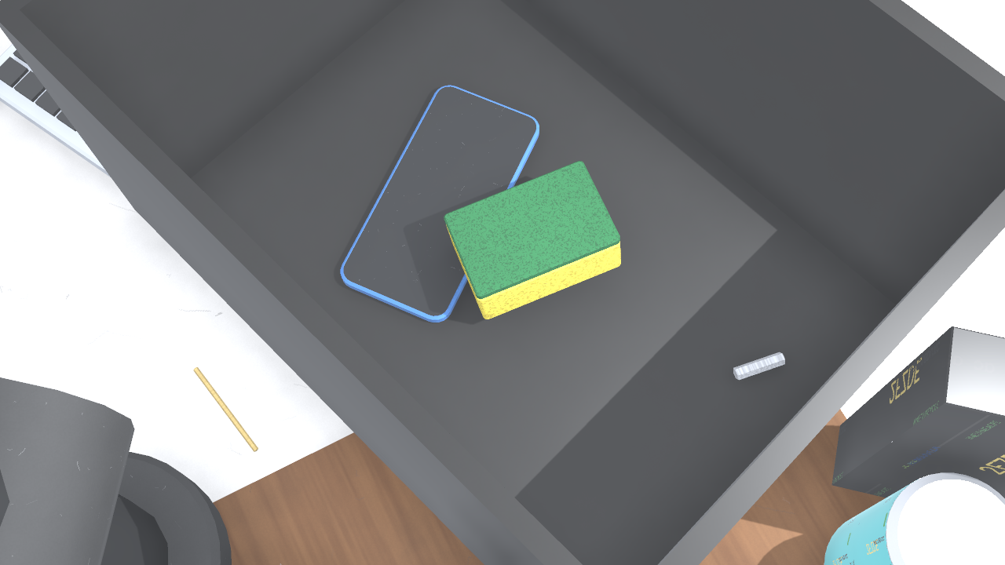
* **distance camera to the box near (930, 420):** 20.3 inches
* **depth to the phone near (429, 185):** 28.4 inches
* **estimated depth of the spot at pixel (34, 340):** 27.6 inches
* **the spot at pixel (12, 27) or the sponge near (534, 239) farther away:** the sponge near (534, 239)
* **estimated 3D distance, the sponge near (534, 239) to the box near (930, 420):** 9.6 inches
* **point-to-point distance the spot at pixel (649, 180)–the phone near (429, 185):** 5.6 inches
